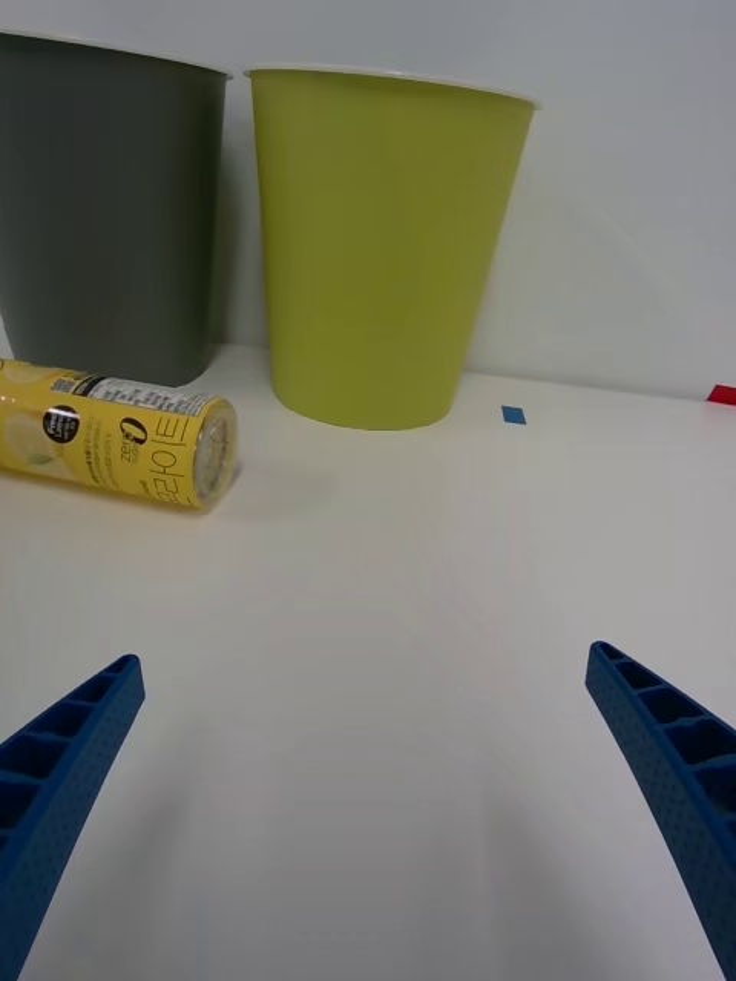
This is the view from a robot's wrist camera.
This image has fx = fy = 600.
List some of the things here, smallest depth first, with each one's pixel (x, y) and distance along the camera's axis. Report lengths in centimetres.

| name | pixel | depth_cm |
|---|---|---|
| yellow beverage bottle | [149, 442] | 31.3 |
| yellow-green bin | [384, 198] | 37.3 |
| dark gray bin | [109, 160] | 38.4 |
| blue tape piece | [511, 414] | 52.7 |

